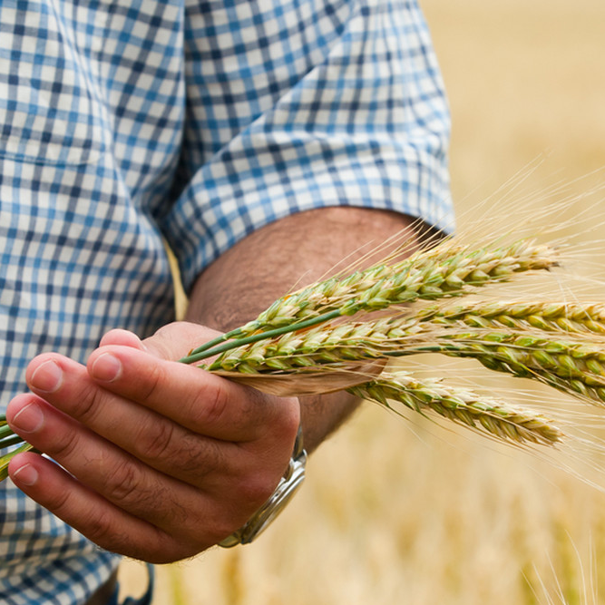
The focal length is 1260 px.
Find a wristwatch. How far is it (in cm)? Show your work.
Position in the image: (274, 499)
Opposite edges: (234, 546), (306, 450)
Size in pixels = √((306 − 234)² + (546 − 450)²) = 120 px
Actual size ≈ 5.3 cm
Distance = focal length × actual size ÷ size in pixels = 1260 × 5.3 ÷ 120 = 55.6 cm
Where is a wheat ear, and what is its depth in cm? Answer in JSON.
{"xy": [555, 317], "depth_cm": 42.9}
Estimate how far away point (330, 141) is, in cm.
64.7
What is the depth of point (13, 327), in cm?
61.0
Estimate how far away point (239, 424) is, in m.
0.470
